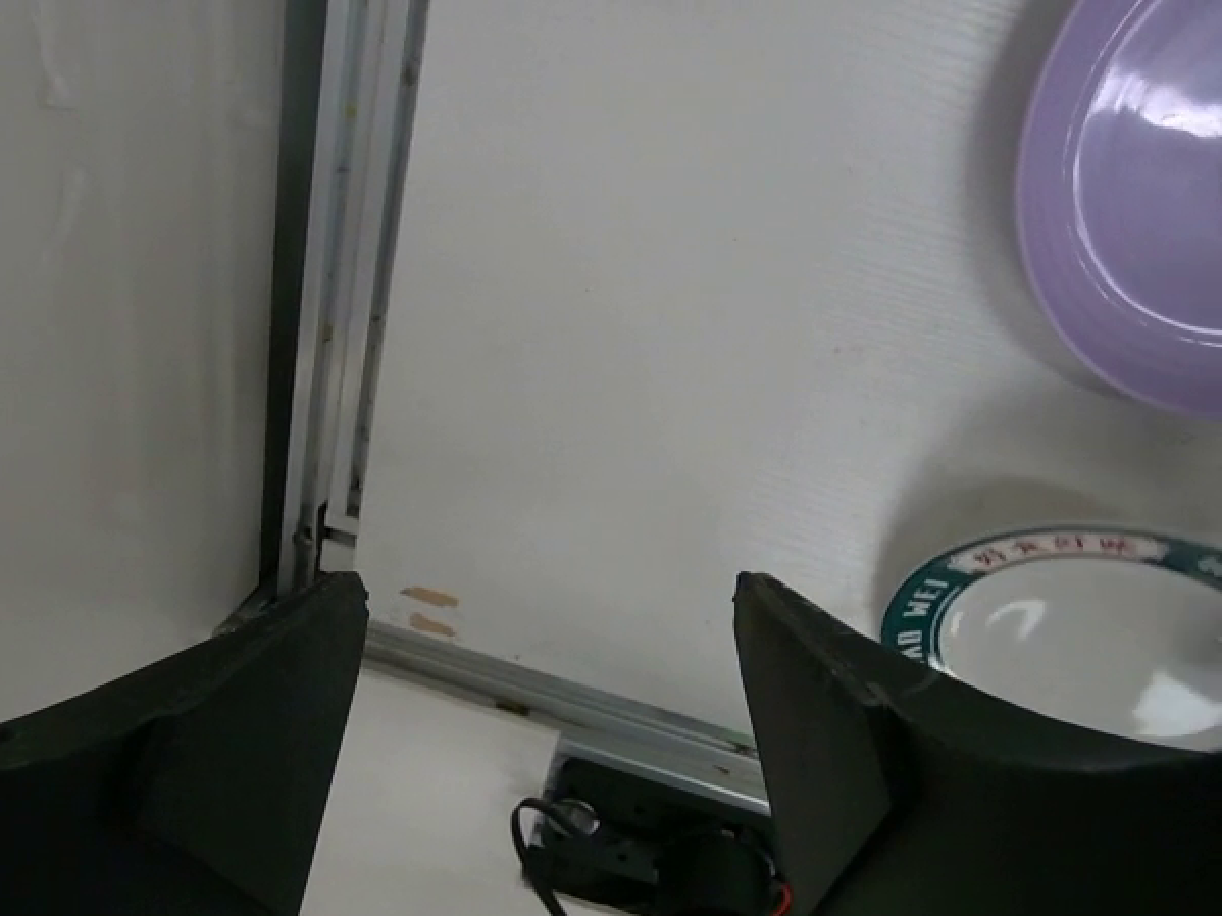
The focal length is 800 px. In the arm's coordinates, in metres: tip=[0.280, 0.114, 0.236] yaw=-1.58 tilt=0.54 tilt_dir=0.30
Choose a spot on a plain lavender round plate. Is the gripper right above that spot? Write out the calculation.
Plain lavender round plate: at (1121, 164)
Where the gripper would land: (650, 352)
Offset right in the image ≈ 0.170 m
Offset up in the image ≈ 0.077 m
Image right, in the arm's axes = (cos(yaw), sin(yaw)) = (cos(-1.58), sin(-1.58)) = (-0.009, -1.000)
Image up, in the arm's axes = (-sin(yaw), cos(yaw)) = (1.000, -0.009)
Move = offset right · image right + offset up · image up = 0.170 · (-0.009, -1.000) + 0.077 · (1.000, -0.009) = (0.075, -0.171) m
Goal = tip + move = (0.280, 0.114) + (0.075, -0.171) = (0.355, -0.057) m
Length of the move = √(0.075² + (-0.171)²) = 0.187 m
Lined up (within 0.02 m)? 0.187 ≥ 0.02, so no
